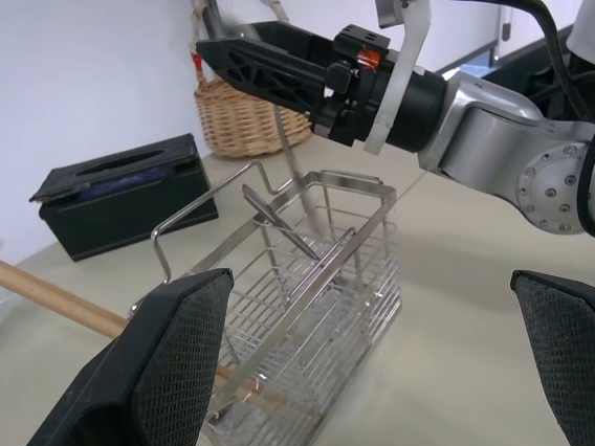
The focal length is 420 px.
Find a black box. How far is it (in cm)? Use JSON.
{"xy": [114, 204], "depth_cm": 50.8}
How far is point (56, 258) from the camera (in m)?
0.54
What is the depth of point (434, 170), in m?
0.25
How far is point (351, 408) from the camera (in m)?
0.32
